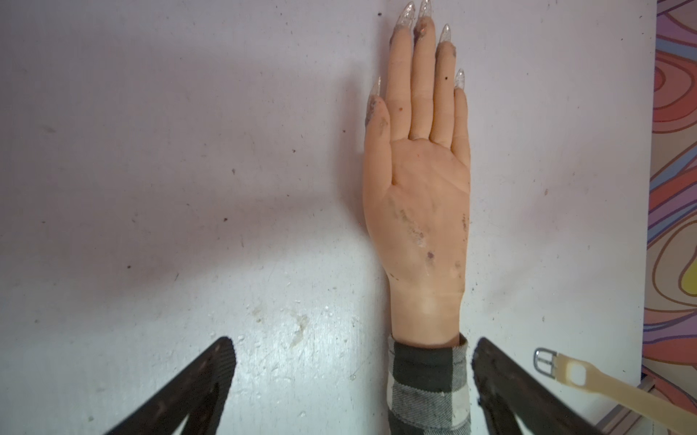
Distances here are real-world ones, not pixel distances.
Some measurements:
Measure how far point (x=195, y=294) and point (x=60, y=16) are from each other. -> Around 12.7 cm.
Tell me if point (x=607, y=352) is beyond 19 cm from the camera. (yes/no) -> Yes.
What's the as-the-crow-flies distance from point (x=184, y=153) to point (x=389, y=99)? -> Just about 12.1 cm.
how far between point (x=113, y=405) and point (x=338, y=28) -> I get 22.6 cm.
Find the depth of point (x=60, y=16). -> 10.3 cm from the camera.
Point (x=338, y=28) nearer to the lens than point (x=113, y=405)? (yes/no) -> No.
Do you think point (x=184, y=153) or point (x=389, y=99) is closer to the camera? -> Point (x=184, y=153) is nearer the lens.
Point (x=195, y=294) is how far from the camera? -> It's roughly 12.8 cm from the lens.
